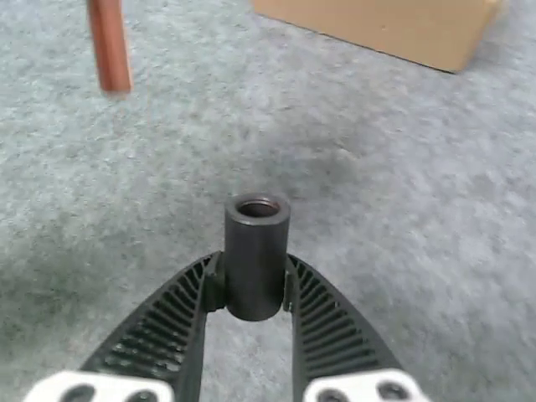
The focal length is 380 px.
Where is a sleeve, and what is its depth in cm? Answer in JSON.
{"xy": [257, 243], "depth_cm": 11.1}
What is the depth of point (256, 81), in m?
0.306
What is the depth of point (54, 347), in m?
0.214
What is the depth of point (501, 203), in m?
0.262
